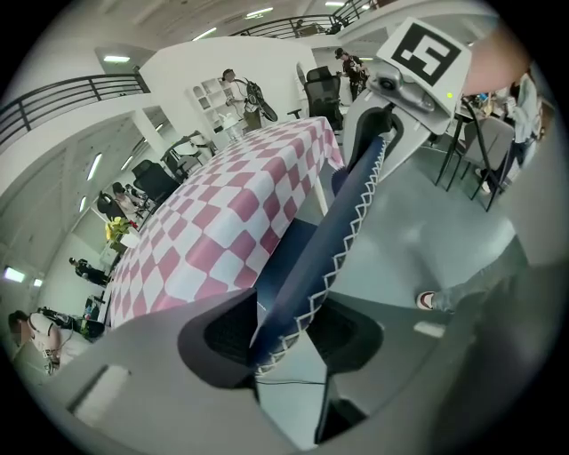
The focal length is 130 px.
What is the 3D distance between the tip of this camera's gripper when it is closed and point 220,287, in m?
0.26

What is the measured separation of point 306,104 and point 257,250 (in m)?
3.43

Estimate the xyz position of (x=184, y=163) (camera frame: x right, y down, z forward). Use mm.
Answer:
(-1394, -893, 1597)

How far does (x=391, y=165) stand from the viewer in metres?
0.12

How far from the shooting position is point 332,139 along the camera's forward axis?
1.953ft

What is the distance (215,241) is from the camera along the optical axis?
0.26 m

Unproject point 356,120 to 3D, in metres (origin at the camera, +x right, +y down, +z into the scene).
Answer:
(0.096, -0.134, 0.131)

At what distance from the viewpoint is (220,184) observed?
384 mm

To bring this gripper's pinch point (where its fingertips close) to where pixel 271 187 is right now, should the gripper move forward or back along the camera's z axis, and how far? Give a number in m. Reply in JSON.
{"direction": "forward", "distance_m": 0.243}

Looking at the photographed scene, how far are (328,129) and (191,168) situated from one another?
2651 millimetres

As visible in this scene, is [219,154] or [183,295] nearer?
[183,295]

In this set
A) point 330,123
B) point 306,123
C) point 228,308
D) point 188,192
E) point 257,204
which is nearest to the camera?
point 228,308

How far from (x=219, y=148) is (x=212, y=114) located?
0.81 meters

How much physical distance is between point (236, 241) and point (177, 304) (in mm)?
187

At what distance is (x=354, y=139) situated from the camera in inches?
5.56

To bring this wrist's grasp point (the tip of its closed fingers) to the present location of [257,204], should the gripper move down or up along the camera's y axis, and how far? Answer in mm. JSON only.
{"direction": "up", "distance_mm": 105}

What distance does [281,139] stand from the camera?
0.46 meters

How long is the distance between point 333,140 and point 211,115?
3.09m

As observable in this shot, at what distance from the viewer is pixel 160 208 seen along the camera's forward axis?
0.53m

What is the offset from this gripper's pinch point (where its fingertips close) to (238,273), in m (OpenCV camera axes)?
(-0.120, 0.075, 0.226)

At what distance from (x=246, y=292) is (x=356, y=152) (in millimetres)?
194

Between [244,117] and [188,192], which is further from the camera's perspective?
[244,117]

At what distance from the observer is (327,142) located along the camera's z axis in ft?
2.02

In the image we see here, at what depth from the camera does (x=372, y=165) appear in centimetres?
11.0

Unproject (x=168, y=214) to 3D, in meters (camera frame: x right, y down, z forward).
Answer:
(-0.419, -0.040, 0.414)

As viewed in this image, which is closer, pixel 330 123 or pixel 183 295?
pixel 183 295

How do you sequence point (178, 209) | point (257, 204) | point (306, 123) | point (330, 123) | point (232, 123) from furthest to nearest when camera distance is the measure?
point (330, 123) → point (232, 123) → point (306, 123) → point (178, 209) → point (257, 204)
